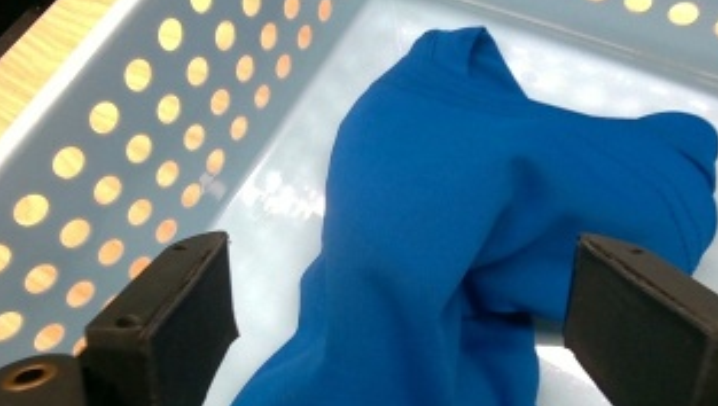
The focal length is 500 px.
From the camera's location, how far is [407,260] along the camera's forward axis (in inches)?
4.55

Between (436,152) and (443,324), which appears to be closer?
(443,324)

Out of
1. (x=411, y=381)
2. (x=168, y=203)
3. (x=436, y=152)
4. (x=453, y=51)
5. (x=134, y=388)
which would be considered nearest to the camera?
(x=134, y=388)

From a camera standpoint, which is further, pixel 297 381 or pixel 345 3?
pixel 345 3

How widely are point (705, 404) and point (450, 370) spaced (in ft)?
0.180

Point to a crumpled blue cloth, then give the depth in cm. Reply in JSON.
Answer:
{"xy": [485, 253], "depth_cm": 12.9}

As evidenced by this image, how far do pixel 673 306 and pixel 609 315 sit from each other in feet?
0.048

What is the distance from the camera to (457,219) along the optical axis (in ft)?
0.389

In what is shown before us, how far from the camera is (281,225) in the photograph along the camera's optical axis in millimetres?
186

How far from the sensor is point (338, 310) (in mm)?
118

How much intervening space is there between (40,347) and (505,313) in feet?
0.450

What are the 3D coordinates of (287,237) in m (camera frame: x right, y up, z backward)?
(-0.026, -0.013, -0.184)

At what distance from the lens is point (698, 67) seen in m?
0.182

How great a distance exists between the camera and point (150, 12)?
0.133 metres

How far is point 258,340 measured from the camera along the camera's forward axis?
0.170 m

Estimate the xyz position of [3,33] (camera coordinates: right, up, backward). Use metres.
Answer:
(-0.738, 0.352, -1.036)

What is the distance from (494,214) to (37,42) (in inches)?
9.77

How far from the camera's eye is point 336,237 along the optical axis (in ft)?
0.436
